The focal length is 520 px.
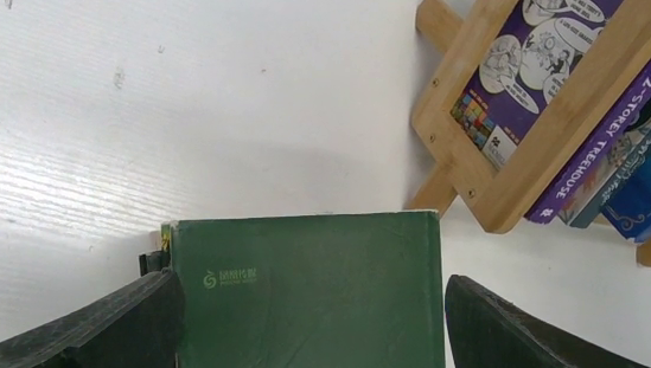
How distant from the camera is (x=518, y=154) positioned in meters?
0.337

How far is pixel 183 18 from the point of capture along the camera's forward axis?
0.373 m

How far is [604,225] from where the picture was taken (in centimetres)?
56.9

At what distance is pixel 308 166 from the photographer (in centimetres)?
40.7

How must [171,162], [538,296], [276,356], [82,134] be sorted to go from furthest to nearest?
[538,296], [171,162], [82,134], [276,356]

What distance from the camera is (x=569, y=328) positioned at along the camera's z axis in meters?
0.531

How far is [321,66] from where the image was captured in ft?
1.380

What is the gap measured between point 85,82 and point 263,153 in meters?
0.128

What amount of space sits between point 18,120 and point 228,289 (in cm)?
20.0

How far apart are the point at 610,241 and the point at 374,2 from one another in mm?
376

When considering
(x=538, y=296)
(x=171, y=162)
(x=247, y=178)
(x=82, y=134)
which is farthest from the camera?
(x=538, y=296)

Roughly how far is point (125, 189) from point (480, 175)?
0.802 ft

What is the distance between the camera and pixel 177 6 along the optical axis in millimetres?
372

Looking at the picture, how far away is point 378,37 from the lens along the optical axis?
0.449 metres

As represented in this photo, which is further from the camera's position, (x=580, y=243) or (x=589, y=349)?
(x=580, y=243)

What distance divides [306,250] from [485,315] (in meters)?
0.135

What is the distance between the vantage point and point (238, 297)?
0.215 metres

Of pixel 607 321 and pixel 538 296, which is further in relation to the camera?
pixel 607 321

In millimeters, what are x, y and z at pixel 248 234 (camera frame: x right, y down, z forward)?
(-33, 22, 220)

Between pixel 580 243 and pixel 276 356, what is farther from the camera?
pixel 580 243

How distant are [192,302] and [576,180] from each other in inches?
10.22

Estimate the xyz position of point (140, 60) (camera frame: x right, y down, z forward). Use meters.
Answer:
(-0.125, -0.083, 0.356)

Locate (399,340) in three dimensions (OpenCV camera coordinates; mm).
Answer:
(38, 81, 261)
